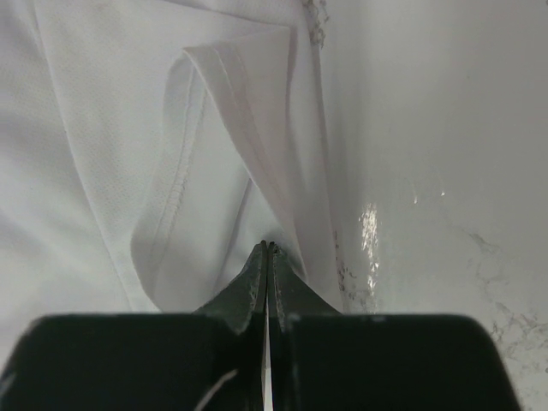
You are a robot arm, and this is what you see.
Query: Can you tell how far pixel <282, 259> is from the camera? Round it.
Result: 12 cm
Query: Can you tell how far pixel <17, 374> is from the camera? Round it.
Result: 3 cm
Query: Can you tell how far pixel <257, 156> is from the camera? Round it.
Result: 14 cm
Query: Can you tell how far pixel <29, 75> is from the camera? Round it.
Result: 15 cm
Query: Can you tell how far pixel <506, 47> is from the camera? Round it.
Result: 12 cm
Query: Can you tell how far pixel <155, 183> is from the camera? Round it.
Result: 15 cm
